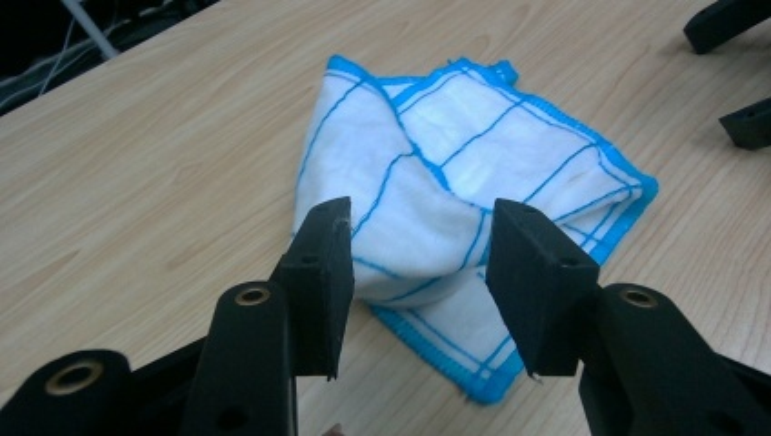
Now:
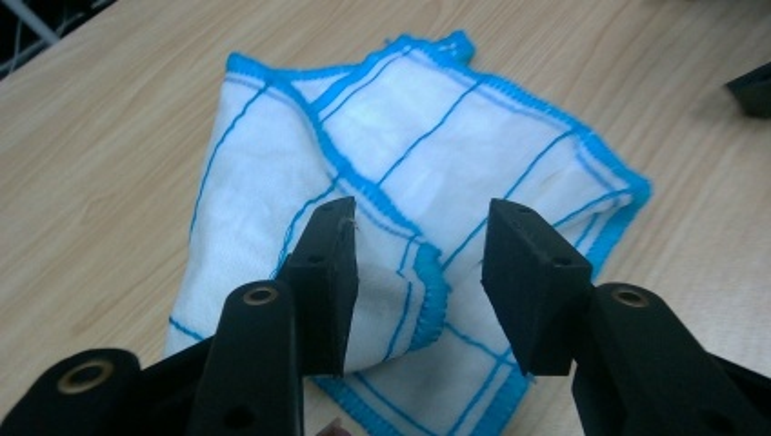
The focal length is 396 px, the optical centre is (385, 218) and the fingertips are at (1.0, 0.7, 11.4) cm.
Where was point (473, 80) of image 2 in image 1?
[518, 98]
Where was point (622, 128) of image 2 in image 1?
[636, 147]
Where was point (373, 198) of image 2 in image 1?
[438, 177]
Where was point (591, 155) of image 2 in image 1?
[611, 163]
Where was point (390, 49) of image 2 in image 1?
[451, 68]
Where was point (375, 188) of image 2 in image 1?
[438, 169]
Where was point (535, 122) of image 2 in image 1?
[567, 134]
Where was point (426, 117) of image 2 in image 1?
[479, 122]
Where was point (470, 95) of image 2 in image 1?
[515, 109]
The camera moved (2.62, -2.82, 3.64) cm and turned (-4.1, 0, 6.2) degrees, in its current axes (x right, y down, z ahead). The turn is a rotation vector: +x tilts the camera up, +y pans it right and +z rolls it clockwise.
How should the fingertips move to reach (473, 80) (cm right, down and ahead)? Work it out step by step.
Match in image 1: (518, 98)
Lens distortion: small
With the camera's turn undone = (518, 98) rotated by (4.1, 0, -6.2) degrees = (506, 52)
Shift in x = 506 - 473 = 33 px
Pixels from centre = 506 - 385 = 121 px
Depth = (focal length * move right - pixels from centre * move ahead) / shift = (396 * 2.62 - 121 * 3.64) / 33 = (1037.52 - 440.44) / 33 = 597.08 / 33 = 18.1 cm
Right of the camera = (x - centre x) * depth / focal length = (473 - 385) * 18.1 / 396 = 4.0 cm
Down from the camera = (y - centre y) * depth / focal length = (80 - 218) * 18.1 / 396 = -6.3 cm
Offset = (right, down, depth) - fingertips = (4.0, -6.3, 18.1) - (1.0, 0.7, 11.4) = (3.0, -7.0, 6.7) cm
If I closed now, would that point be between the fingertips? no
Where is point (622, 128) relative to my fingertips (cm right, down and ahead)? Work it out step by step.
Match in image 1: (636, 147)
Lens distortion: small
With the camera's turn undone = (636, 147) rotated by (4.1, 0, -6.2) degrees = (630, 90)
Shift in y = 90 - 128 = -38 px
Pixels from centre = 90 - 218 = -128 px
Depth = (focal length * move down - pixels from centre * move ahead) / shift = (396 * (-2.82) - (-128) * 3.64) / (-38) = (-1116.72 - (-465.92)) / (-38) = -650.8 / (-38) = 17.1 cm
Right of the camera = (x - centre x) * depth / focal length = (622 - 385) * 17.1 / 396 = 10.2 cm
Down from the camera = (y - centre y) * depth / focal length = (128 - 218) * 17.1 / 396 = -3.9 cm
Offset = (right, down, depth) - fingertips = (10.2, -3.9, 17.1) - (1.0, 0.7, 11.4) = (9.2, -4.6, 5.7) cm
If I closed now, would that point be between the fingertips? no
